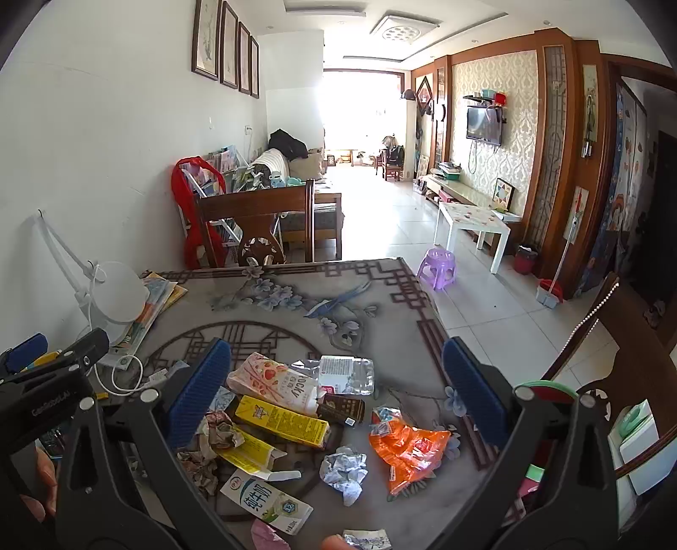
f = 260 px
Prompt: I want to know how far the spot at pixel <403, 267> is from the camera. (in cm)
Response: Roughly 74.8 centimeters.

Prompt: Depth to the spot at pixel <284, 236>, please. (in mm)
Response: It's about 2162 millimeters away.

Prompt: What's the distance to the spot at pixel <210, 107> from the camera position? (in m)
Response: Looks like 1.311 meters.

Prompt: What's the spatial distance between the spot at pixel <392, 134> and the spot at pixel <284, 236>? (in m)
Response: Somewhere around 3.862 meters.

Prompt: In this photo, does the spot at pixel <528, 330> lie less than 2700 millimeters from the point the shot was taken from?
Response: Yep.

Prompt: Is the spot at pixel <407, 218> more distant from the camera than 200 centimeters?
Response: Yep.

